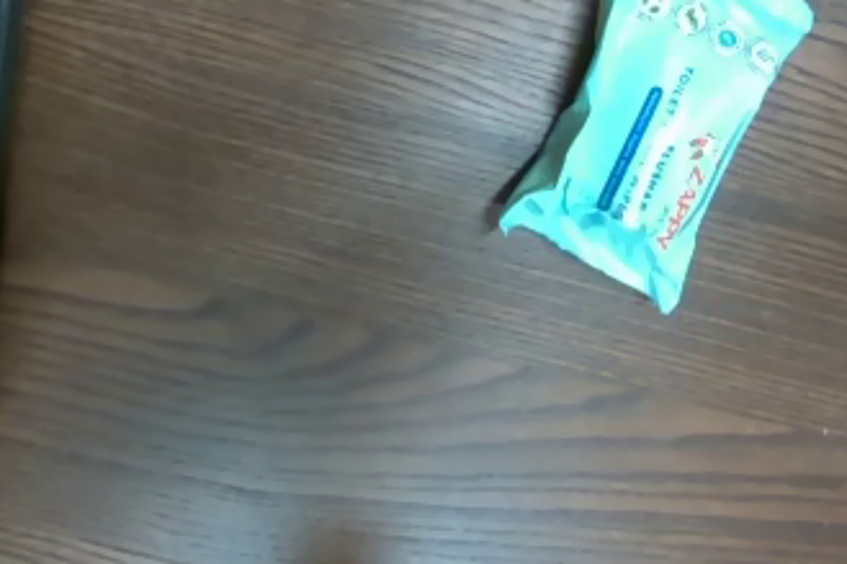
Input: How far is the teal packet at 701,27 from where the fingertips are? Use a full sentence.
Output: The distance separating the teal packet at 701,27 from the fingertips is 0.258 m.
